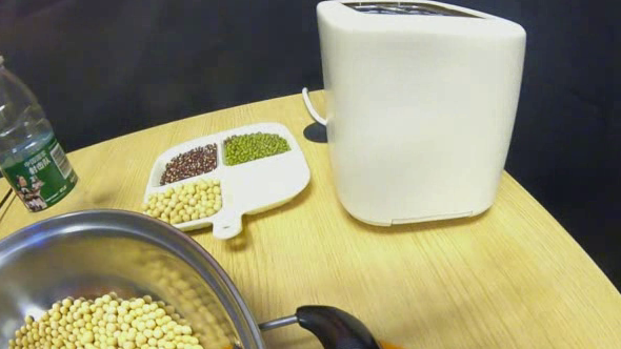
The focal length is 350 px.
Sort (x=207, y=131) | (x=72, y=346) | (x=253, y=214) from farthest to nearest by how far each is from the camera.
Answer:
(x=207, y=131), (x=253, y=214), (x=72, y=346)

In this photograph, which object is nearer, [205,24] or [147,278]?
[147,278]

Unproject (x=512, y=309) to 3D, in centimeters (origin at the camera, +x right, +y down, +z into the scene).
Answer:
(11.5, 8.3, 15.0)

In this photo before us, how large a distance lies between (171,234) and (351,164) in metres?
0.11

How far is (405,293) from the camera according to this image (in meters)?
0.17

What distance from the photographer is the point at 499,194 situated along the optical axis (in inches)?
9.22

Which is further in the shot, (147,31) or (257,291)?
(147,31)

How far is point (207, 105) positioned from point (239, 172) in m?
0.29

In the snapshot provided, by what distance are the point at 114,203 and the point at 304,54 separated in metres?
0.38

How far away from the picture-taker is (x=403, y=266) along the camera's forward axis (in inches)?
7.56

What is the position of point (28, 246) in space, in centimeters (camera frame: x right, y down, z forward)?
(-18.4, 4.8, 15.7)

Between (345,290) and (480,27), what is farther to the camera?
(345,290)

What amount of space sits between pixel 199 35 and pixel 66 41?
223 mm

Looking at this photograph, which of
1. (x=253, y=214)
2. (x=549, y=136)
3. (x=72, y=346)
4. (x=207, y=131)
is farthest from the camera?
(x=549, y=136)

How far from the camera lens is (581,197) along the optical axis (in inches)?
17.81

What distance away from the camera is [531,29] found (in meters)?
0.44

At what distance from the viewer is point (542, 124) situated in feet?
1.64

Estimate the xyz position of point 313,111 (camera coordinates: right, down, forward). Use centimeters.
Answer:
(0.3, -8.6, 39.8)

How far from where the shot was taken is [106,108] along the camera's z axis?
0.47 metres

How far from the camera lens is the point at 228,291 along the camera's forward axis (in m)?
0.12

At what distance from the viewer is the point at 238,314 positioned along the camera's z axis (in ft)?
0.36

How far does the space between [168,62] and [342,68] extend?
0.40 metres

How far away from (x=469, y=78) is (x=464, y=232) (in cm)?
11.7
